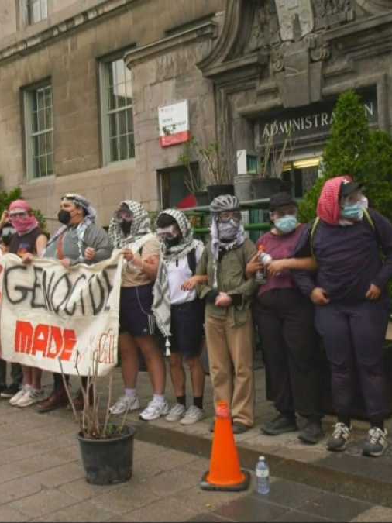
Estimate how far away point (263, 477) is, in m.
4.61
